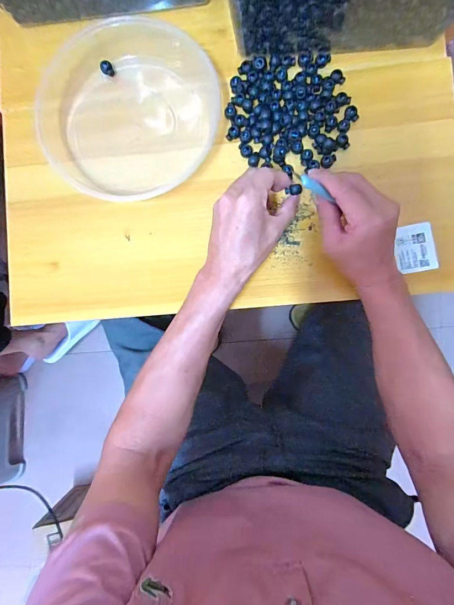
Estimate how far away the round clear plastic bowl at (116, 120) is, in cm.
40.7
